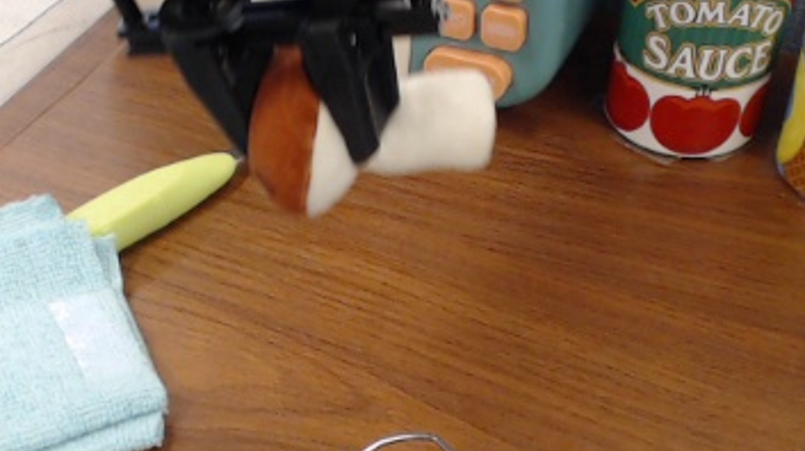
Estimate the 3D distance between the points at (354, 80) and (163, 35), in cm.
6.3
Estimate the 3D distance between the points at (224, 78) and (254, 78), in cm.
1.7
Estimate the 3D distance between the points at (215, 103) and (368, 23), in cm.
5.7
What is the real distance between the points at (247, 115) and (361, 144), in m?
0.036
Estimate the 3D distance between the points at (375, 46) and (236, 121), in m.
0.051
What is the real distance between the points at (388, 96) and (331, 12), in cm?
4.8
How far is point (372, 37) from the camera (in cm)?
37.9
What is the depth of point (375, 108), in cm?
39.4
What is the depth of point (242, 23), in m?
0.390
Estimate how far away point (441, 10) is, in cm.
37.2
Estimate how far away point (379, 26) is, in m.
0.375
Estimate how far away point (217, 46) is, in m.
0.392
